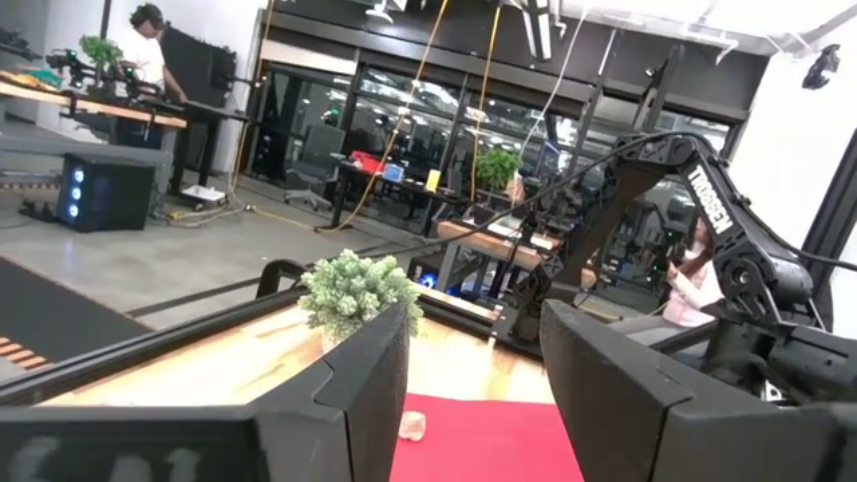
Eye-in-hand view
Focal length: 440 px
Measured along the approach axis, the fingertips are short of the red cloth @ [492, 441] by 28.0 centimetres.
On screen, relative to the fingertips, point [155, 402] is lower.
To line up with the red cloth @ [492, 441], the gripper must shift right.
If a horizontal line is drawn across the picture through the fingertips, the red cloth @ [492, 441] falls below it.
